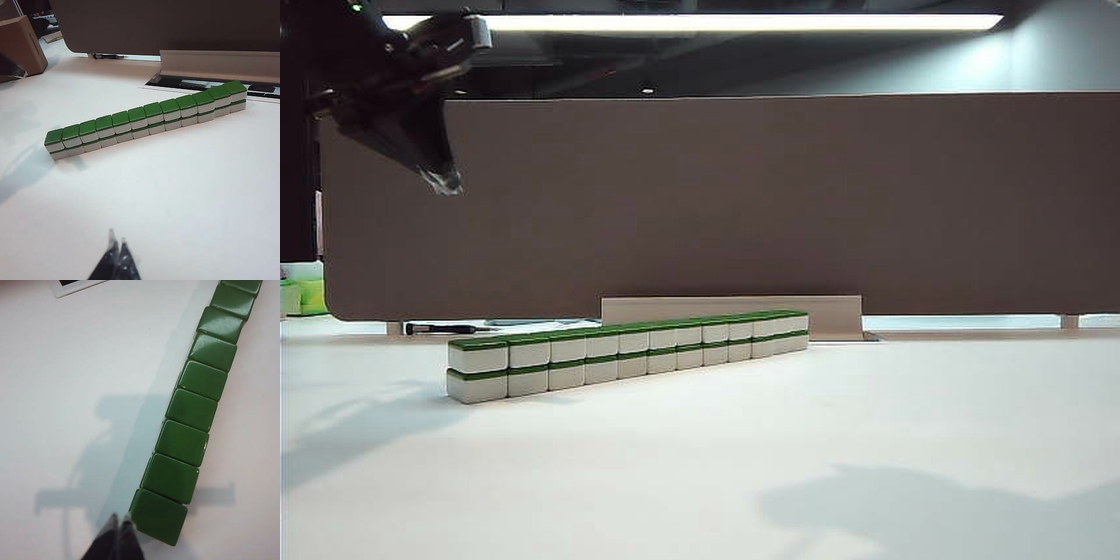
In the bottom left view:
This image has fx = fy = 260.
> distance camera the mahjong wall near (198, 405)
roughly 249 millimeters
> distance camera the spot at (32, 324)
roughly 315 millimeters
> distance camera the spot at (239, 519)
roughly 265 millimeters
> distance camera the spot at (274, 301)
roughly 343 millimeters
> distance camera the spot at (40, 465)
roughly 271 millimeters
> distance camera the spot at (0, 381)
roughly 294 millimeters
